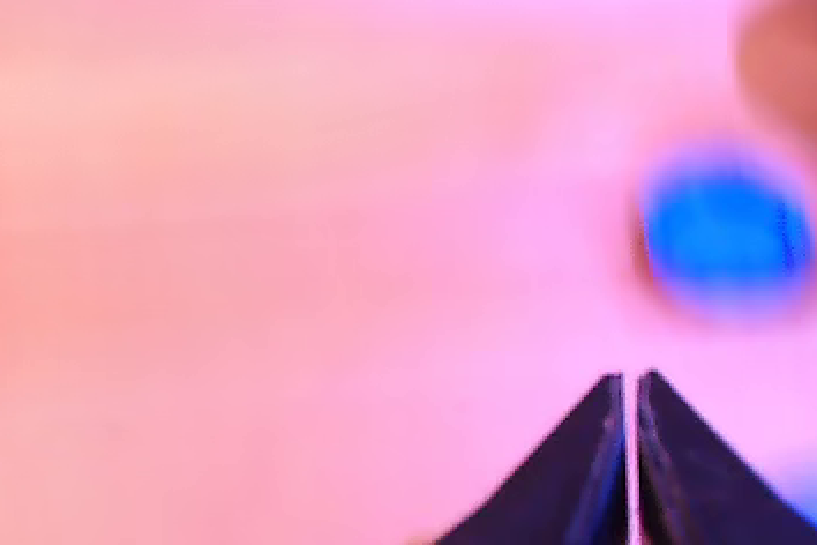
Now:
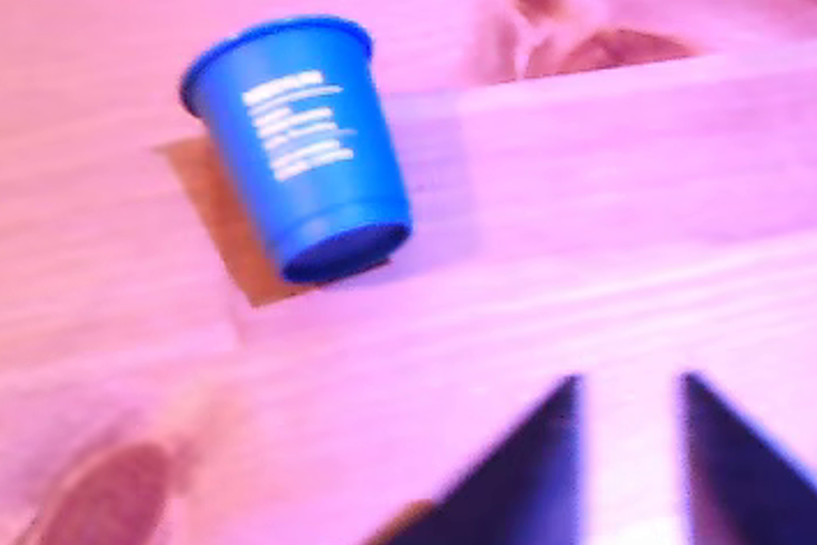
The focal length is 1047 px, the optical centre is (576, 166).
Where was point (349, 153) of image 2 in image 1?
out of view
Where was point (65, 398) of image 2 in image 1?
out of view
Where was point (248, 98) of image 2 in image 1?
out of view
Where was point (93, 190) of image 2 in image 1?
out of view
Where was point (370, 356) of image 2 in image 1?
out of view
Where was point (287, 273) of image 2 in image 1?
out of view
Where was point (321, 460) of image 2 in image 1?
out of view
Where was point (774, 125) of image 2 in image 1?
out of view
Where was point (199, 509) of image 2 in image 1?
out of view
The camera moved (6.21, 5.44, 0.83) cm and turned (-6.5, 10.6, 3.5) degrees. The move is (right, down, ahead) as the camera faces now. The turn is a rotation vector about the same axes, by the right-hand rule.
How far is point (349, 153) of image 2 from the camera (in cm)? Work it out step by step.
Match in image 1: out of view, so can't triangulate
Estimated depth ~ 17.1 cm
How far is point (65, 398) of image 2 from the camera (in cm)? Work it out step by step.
Match in image 1: out of view, so can't triangulate
Estimated depth ~ 16.8 cm
